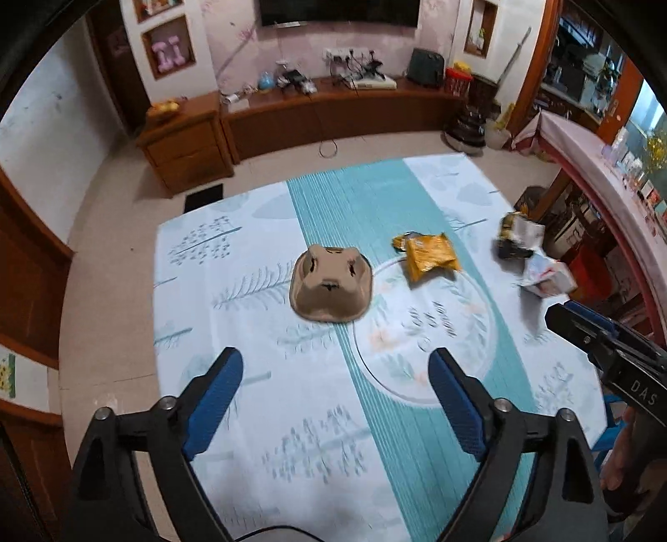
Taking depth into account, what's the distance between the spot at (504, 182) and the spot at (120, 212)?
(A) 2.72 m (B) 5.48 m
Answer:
(A) 2.72 m
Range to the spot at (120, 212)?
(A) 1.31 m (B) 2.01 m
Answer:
(A) 1.31 m
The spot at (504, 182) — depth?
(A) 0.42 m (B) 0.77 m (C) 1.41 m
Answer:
(C) 1.41 m
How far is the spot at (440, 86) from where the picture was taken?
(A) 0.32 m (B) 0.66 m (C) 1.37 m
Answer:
(C) 1.37 m
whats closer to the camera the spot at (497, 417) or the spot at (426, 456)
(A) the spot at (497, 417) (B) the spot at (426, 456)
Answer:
(A) the spot at (497, 417)
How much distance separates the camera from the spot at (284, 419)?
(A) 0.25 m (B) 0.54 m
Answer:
(A) 0.25 m
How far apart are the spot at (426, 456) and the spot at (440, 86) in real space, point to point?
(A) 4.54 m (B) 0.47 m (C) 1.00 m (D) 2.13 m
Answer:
(D) 2.13 m
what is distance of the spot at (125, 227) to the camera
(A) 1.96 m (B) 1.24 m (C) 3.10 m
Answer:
(B) 1.24 m
